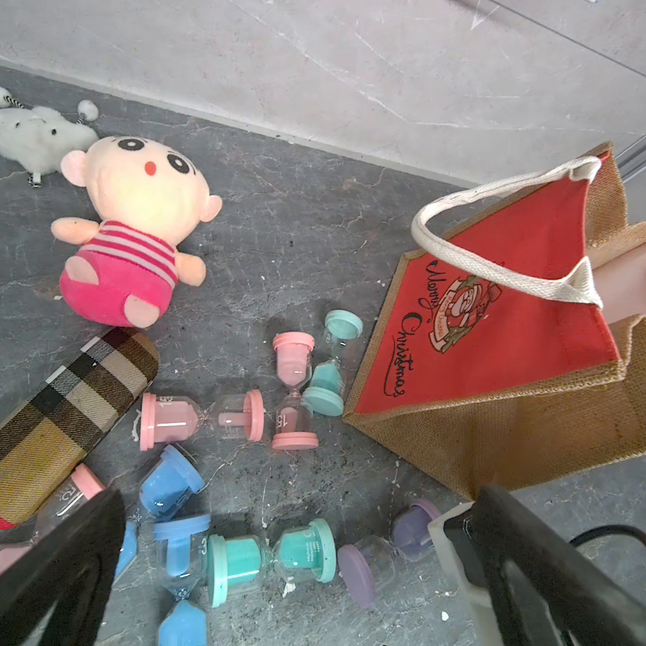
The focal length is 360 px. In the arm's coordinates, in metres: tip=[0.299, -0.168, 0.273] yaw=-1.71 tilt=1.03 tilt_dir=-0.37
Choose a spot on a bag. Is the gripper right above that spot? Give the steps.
Bag: pixel (513, 386)
Spot straight below the gripper: (197, 524)
Error right in the image: about 0.187 m
Error up in the image: about 0.077 m
Image right, in the arm's axes = (cos(yaw), sin(yaw)) = (cos(-1.71), sin(-1.71)) = (-0.139, -0.990)
Image up, in the arm's axes = (-sin(yaw), cos(yaw)) = (0.990, -0.139)
Move = error right * image right + error up * image up = 0.187 * (-0.139, -0.990) + 0.077 * (0.990, -0.139) = (0.050, -0.196) m
Target = tip + move = (0.299, -0.168) + (0.050, -0.196) = (0.349, -0.364) m
Length of the move = sqrt(0.050^2 + (-0.196)^2) = 0.202 m
Lined up (within 0.02 m)? 0.202 >= 0.02, so no
